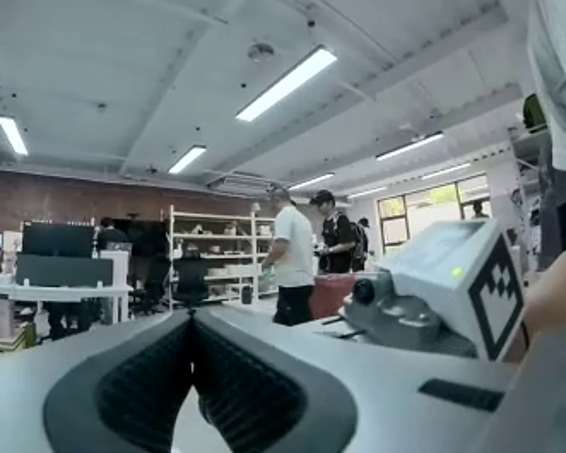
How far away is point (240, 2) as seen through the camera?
1369 mm

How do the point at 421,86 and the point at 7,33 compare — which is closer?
the point at 7,33

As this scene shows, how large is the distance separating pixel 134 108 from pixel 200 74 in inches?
41.42

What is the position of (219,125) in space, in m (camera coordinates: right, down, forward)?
(-0.845, -1.444, 3.440)

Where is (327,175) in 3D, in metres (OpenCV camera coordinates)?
(0.895, -0.990, 5.233)

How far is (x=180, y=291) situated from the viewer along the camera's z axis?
3.820 m

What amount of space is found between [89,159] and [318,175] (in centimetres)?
434.2

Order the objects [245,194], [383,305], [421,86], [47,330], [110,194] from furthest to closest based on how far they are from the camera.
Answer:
[245,194]
[110,194]
[421,86]
[47,330]
[383,305]

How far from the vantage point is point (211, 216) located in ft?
16.091

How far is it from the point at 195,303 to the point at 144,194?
7.182 ft

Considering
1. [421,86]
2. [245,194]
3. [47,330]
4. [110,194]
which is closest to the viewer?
[47,330]

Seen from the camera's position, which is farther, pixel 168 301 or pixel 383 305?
pixel 168 301

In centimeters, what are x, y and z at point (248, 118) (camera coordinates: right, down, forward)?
(-32.2, -115.5, 263.7)

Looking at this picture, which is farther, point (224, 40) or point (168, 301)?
point (168, 301)

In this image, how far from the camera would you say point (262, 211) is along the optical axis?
5457 mm

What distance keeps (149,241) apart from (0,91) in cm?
331.5

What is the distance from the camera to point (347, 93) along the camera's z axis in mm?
3109

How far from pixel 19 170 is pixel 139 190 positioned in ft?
7.351

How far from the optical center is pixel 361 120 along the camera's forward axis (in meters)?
3.836

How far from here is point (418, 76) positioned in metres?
2.549

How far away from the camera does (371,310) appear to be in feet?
0.512

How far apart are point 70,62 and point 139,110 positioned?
1.111 metres

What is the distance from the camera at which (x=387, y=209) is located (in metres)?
5.531
